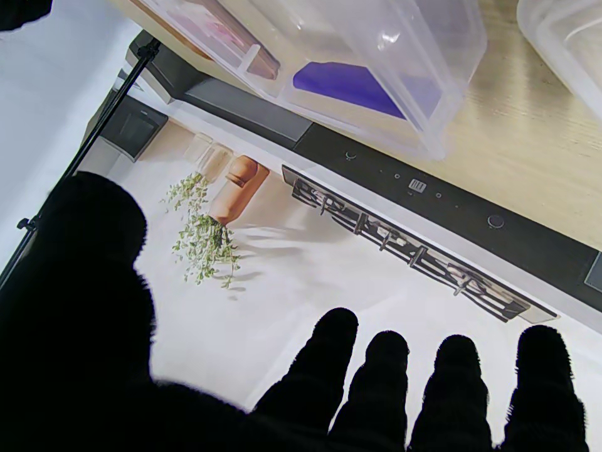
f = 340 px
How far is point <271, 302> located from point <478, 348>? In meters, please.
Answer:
0.317
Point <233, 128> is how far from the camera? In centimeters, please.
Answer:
70.6
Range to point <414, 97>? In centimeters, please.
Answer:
13.3
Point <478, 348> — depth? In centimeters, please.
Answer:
43.1
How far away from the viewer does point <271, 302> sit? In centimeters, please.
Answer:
57.1
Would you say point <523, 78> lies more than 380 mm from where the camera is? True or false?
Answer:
False.
